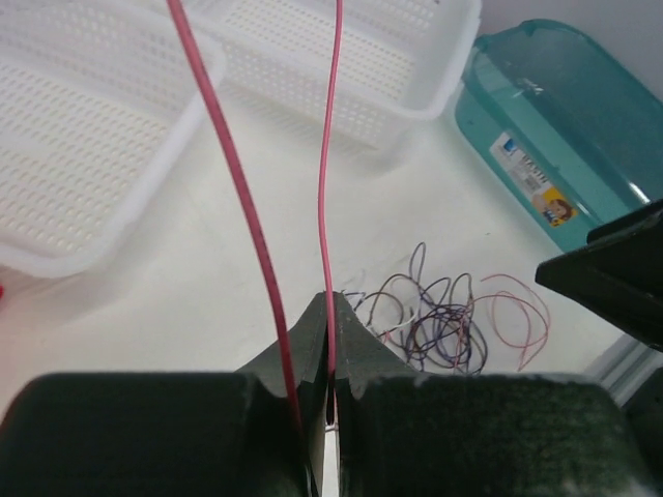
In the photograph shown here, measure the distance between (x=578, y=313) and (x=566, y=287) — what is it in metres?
0.27

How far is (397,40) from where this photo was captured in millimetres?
579

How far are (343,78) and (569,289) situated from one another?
41.3 centimetres

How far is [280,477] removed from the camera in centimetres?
5.1

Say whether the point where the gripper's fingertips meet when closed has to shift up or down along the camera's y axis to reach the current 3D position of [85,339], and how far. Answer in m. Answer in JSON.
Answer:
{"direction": "down", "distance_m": 0.056}

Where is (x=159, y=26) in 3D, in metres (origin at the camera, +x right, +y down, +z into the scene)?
(-0.165, -0.215, 0.379)

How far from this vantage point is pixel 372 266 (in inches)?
17.23

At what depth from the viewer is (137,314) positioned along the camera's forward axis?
368mm

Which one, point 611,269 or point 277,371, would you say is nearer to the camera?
point 277,371

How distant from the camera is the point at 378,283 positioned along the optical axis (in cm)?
43.1

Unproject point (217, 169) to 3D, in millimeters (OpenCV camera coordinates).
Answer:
(-129, -94, 447)

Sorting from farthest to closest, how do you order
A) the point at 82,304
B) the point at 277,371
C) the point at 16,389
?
the point at 82,304, the point at 16,389, the point at 277,371

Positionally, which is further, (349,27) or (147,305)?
(349,27)

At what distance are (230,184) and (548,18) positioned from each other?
0.54 m

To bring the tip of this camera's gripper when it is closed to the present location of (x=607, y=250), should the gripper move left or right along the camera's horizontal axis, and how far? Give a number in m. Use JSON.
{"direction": "right", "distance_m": 0.151}

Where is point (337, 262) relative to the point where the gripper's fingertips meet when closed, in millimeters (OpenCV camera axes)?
(5, -9, 281)

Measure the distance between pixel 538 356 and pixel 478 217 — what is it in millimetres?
171

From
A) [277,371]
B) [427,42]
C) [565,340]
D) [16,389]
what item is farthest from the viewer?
[427,42]

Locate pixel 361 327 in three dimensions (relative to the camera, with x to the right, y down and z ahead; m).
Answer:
(0.007, 0.019, 0.105)

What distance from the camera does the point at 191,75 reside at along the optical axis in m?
0.40

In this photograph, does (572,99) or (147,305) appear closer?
(147,305)

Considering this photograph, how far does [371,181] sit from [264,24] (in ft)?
0.90

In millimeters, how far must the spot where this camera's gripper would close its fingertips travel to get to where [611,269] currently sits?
172

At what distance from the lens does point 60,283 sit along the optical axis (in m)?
0.36

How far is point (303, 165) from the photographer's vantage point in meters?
0.47

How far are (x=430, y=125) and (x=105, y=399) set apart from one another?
56.2 cm

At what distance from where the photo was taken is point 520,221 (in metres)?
0.51
